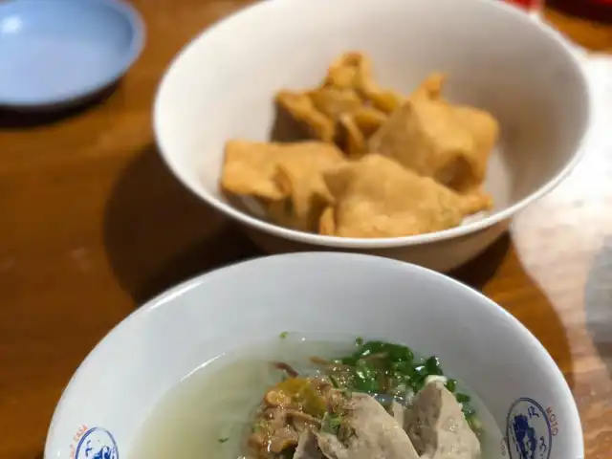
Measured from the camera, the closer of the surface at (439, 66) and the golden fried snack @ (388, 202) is the golden fried snack @ (388, 202).
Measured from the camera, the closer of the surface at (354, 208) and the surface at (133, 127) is the surface at (354, 208).
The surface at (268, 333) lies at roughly 0.371 meters from the camera.
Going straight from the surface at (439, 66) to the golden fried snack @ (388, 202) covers 0.115 meters.
